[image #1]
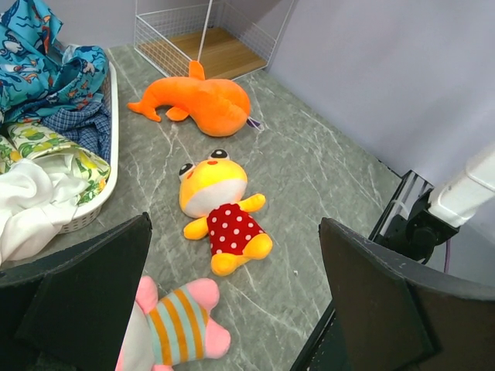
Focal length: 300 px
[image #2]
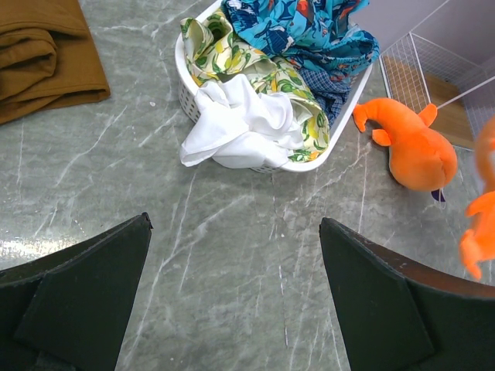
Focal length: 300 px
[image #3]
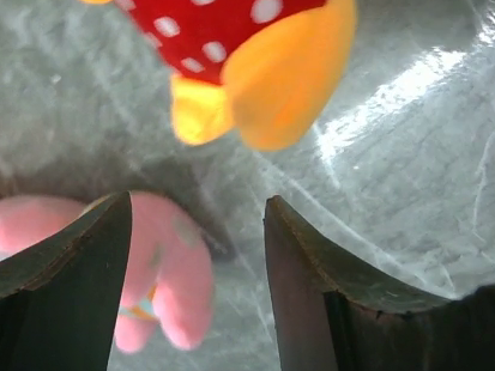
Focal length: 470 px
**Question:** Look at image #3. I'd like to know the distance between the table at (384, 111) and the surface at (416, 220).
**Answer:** 0.059 meters

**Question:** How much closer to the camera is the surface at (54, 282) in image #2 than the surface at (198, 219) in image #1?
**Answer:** 0.394 meters

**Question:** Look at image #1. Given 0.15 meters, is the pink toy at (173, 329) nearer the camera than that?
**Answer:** No

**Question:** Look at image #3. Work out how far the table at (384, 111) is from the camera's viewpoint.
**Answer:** 0.202 meters

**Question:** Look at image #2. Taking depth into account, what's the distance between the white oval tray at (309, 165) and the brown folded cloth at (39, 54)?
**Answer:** 0.318 meters

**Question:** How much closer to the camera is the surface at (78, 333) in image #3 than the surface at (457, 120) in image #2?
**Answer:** 0.668 meters

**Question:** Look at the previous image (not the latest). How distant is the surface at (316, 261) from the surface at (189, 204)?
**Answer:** 0.206 meters

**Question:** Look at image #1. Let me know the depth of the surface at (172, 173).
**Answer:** 0.543 meters

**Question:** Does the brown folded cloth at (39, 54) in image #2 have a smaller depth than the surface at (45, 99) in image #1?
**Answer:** Yes

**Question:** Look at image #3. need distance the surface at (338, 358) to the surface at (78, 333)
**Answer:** 0.055 meters

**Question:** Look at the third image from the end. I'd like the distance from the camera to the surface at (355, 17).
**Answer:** 0.679 meters

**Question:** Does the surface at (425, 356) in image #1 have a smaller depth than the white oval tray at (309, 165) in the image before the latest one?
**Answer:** Yes

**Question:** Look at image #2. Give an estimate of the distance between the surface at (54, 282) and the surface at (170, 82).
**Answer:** 0.397 meters

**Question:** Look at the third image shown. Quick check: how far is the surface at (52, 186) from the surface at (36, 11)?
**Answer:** 0.137 meters

